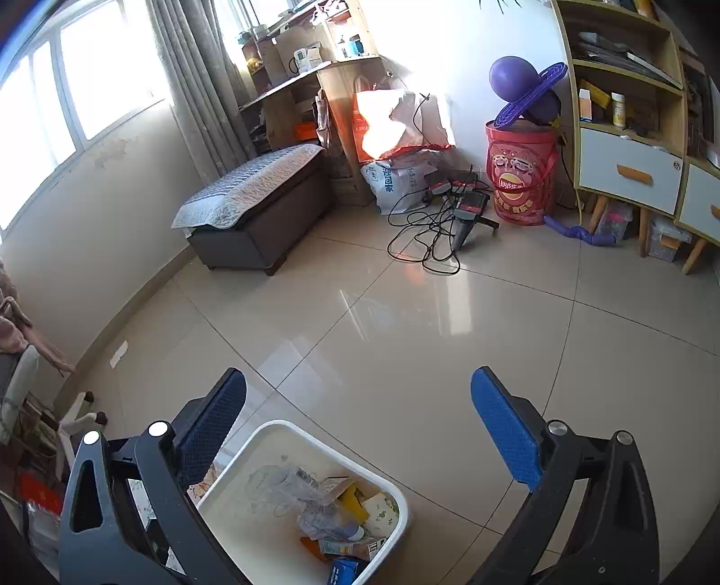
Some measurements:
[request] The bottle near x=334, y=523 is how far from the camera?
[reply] Roughly 320mm.
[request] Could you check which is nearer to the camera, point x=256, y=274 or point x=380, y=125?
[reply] Point x=380, y=125.
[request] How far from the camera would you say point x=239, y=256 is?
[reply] Roughly 1093mm.
